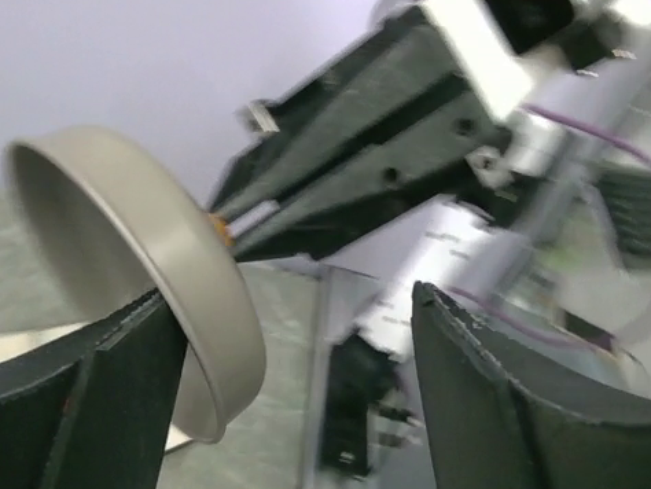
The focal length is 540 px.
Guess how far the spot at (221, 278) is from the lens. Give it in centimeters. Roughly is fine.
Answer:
Depth: 14 cm.
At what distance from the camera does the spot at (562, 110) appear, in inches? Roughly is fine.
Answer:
It's about 30 in away.
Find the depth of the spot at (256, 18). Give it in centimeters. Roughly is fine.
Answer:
I'd estimate 73 cm.
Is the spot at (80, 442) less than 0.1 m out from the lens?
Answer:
yes
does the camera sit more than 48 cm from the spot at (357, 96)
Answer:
no
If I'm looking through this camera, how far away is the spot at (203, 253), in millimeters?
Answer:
I'd estimate 134 mm.
